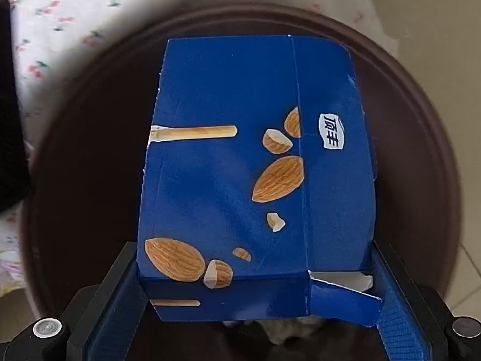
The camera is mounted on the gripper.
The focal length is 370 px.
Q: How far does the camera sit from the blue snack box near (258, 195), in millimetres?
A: 98 mm
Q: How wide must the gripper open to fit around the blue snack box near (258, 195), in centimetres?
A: 6.5 cm
